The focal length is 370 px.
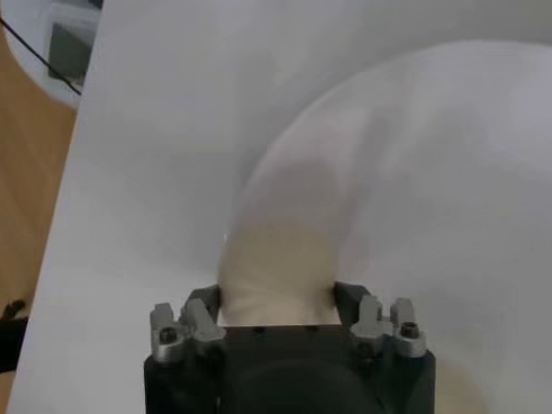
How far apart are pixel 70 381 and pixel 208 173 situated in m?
0.201

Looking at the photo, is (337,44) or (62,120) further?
(62,120)

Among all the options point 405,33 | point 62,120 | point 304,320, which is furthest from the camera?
point 62,120

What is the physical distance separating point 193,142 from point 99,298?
0.145 metres

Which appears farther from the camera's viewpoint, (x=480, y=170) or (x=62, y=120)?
(x=62, y=120)

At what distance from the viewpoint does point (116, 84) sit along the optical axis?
0.291 m

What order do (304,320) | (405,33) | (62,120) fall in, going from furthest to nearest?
(62,120), (405,33), (304,320)

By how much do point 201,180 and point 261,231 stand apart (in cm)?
7.1

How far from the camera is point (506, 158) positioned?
0.247m

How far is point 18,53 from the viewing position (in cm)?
89.7

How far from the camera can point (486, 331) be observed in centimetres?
25.1

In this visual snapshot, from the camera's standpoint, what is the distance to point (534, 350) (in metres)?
0.246

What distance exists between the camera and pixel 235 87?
27.9 cm

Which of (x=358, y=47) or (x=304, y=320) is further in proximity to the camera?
(x=358, y=47)

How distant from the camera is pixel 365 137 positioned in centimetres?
24.8

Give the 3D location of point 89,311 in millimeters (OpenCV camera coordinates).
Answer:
(-149, 83, 292)

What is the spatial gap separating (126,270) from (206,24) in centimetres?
19.9

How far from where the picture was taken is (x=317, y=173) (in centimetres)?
25.0

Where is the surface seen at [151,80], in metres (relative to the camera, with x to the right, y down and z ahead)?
(-0.097, -0.098, 0.288)

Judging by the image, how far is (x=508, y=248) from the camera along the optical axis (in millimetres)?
250

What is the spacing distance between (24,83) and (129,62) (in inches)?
44.49

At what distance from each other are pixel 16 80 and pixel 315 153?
129.3 centimetres

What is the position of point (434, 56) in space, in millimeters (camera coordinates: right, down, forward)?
(100, -95, 237)
